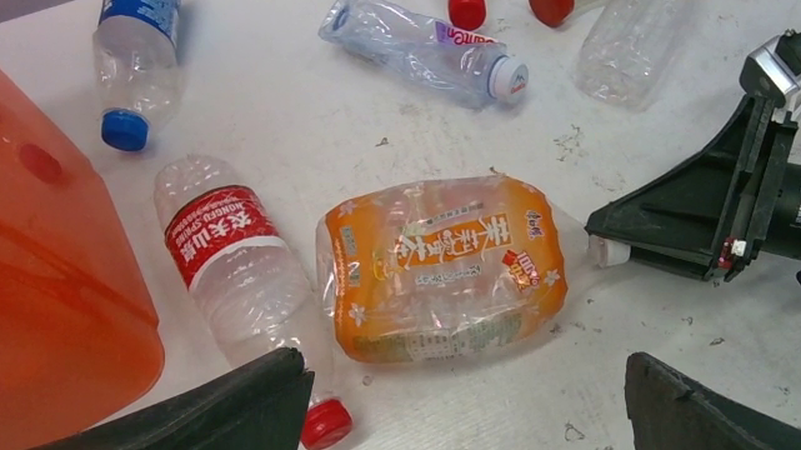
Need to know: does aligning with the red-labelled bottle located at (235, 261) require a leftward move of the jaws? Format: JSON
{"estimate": true}
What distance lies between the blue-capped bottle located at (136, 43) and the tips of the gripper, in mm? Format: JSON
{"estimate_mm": 448}
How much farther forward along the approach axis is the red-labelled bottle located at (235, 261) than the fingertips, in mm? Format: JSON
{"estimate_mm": 155}
